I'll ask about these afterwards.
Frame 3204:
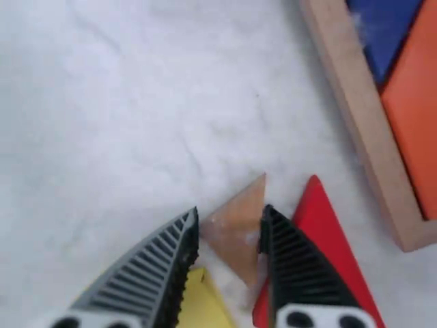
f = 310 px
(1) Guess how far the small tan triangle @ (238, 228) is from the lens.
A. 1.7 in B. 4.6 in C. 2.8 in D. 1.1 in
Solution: B
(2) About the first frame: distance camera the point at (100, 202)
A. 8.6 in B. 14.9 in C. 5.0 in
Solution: C
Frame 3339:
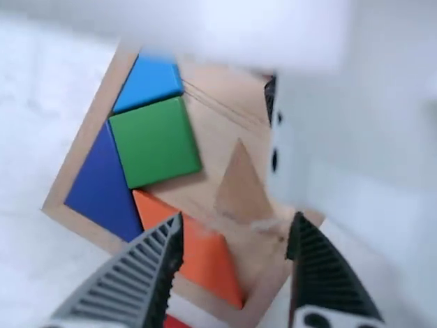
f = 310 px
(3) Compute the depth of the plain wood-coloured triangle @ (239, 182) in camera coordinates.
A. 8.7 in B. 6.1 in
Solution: B
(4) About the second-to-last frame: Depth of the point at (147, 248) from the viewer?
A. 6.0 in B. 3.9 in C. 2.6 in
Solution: B
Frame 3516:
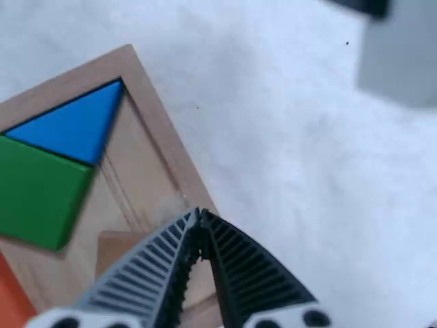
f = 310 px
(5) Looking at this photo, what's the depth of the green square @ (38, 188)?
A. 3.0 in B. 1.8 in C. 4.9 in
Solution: C
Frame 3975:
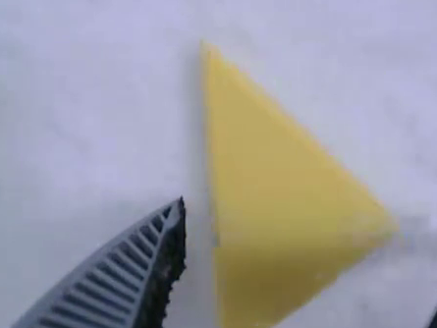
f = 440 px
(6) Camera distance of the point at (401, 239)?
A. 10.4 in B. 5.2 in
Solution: B
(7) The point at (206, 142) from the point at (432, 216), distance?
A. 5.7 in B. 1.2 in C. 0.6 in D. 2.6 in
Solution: D
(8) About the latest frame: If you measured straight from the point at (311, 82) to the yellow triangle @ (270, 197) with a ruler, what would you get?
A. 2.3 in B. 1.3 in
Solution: B
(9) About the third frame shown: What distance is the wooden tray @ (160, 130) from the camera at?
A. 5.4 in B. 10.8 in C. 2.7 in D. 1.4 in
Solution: A
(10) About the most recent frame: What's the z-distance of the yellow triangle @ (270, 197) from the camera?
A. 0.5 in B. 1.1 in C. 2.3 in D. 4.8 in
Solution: D
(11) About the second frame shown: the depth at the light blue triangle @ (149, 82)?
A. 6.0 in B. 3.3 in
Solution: A
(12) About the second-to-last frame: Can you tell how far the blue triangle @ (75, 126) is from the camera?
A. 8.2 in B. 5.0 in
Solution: B
